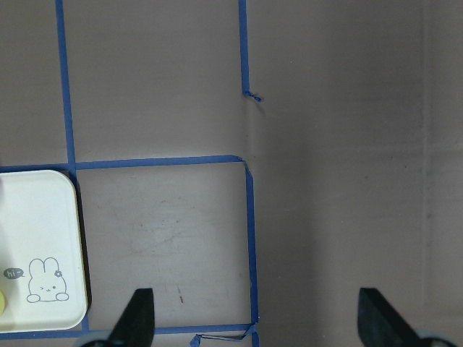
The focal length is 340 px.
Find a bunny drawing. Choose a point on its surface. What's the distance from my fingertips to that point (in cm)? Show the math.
Where the fingertips would meet: pixel (259, 295), depth ≈ 16.0 cm
Bunny drawing: pixel (45, 281), depth ≈ 46.7 cm
Ahead = object depth - fingertip depth = 46.7 - 16.0 = 30.7 cm
Right of the fingertips ≈ -27.5 cm
Down from the fingertips ≈ 9.1 cm
Distance = sqrt(ahead^2 + right^2 + down^2) = sqrt(30.7^2 + (-27.5)^2 + 9.1^2) = 42.2 cm
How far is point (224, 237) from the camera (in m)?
0.464
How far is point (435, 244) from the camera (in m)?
0.465
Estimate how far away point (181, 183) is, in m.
0.457
